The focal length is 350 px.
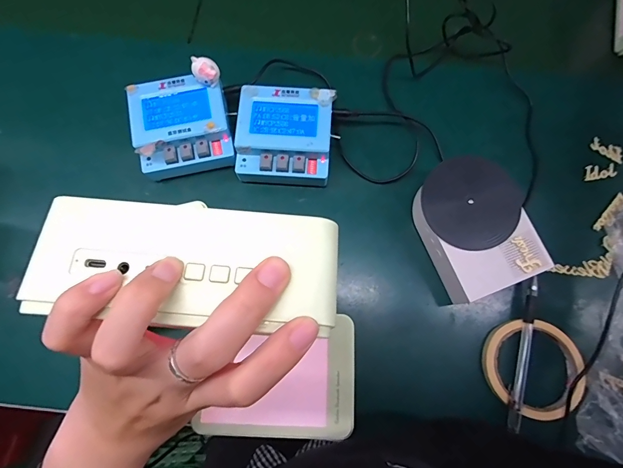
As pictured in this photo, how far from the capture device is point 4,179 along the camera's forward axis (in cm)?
41.8

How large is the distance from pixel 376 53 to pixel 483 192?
0.237 metres

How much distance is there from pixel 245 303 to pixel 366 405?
27.9 cm

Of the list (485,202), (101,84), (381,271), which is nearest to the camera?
(485,202)

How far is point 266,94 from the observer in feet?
1.251

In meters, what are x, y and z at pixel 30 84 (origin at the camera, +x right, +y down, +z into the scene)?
(-0.353, -0.188, 0.438)

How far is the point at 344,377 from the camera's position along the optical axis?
0.307 m

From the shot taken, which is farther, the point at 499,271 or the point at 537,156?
the point at 537,156

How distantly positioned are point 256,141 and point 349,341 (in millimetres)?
223

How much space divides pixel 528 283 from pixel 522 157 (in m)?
0.152

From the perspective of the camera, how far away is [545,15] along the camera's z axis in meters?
0.519

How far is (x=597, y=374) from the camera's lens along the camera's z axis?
1.150 ft

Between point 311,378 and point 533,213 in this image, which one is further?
point 533,213

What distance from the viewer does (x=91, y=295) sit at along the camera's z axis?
0.463 feet

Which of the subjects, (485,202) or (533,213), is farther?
(533,213)

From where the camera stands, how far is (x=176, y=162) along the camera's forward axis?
379 mm

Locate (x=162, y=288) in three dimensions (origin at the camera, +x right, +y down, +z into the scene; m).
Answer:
(-0.059, 0.021, 0.137)

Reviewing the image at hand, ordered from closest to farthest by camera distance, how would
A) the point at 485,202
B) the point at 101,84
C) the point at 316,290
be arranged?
1. the point at 316,290
2. the point at 485,202
3. the point at 101,84

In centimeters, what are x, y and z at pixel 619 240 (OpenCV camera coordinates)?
(33.7, 0.7, 38.1)

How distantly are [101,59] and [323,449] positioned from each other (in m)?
0.527

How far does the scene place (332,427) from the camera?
29.6 cm

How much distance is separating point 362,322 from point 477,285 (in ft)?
0.419

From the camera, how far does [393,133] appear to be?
0.410 m
